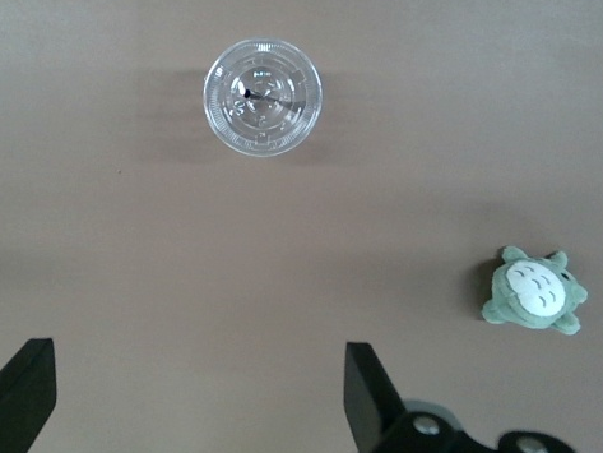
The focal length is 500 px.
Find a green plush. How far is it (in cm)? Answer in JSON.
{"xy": [536, 294], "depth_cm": 52.8}
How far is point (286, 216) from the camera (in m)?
0.579
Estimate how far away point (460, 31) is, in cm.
54.0
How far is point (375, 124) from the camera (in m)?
0.559
